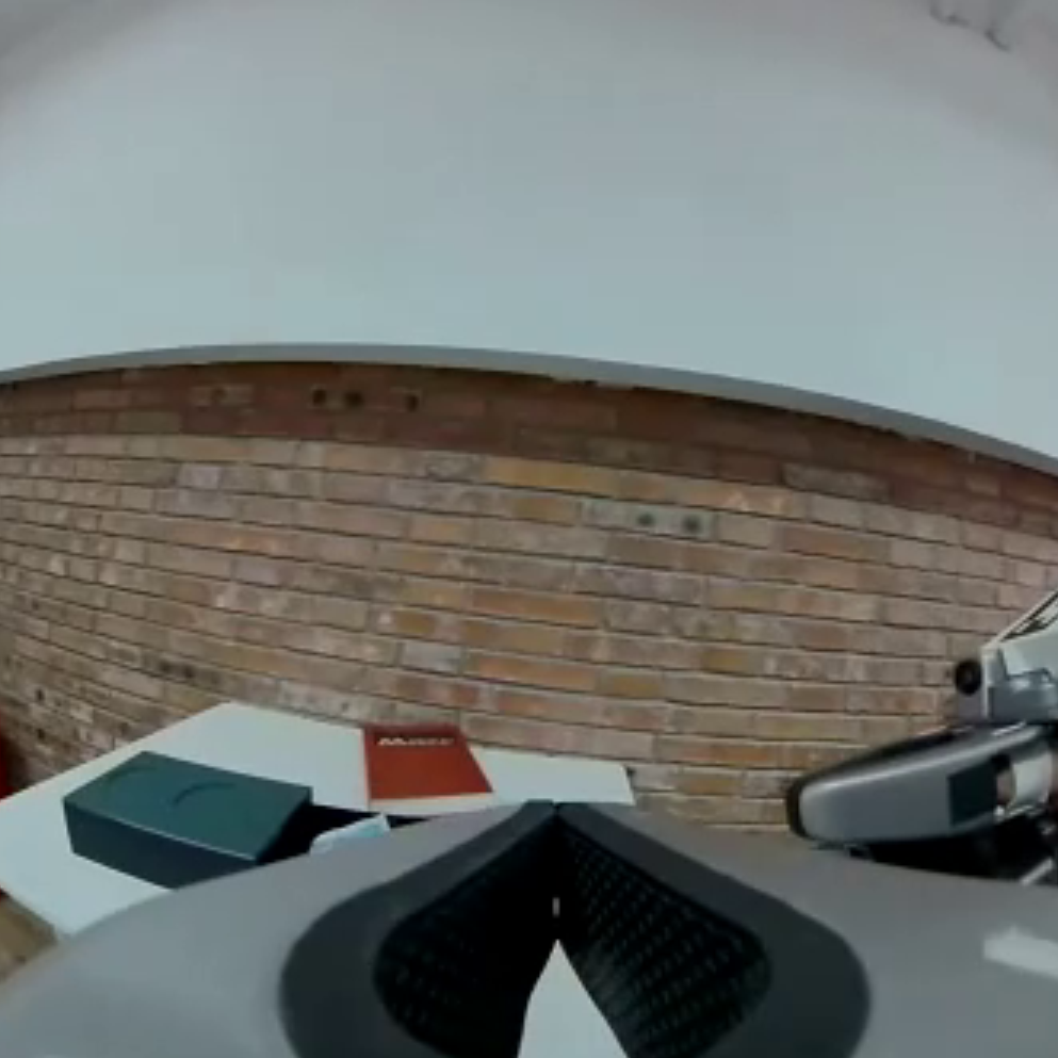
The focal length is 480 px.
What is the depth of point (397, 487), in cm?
86.2
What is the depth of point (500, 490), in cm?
85.7
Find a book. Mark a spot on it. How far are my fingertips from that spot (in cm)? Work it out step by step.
Where the fingertips would meet: at (578, 796), depth ≈ 11.0 cm
Book: at (420, 765), depth ≈ 69.3 cm
Forward = object depth − fingertip depth = 69.3 − 11.0 = 58.3 cm
Right of the fingertips ≈ -19.8 cm
Down from the fingertips ≈ 23.7 cm
Straight-line distance = √(forward² + right² + down²) = √(58.3² + (-19.8)² + 23.7²) = 66.0 cm
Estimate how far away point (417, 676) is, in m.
0.871
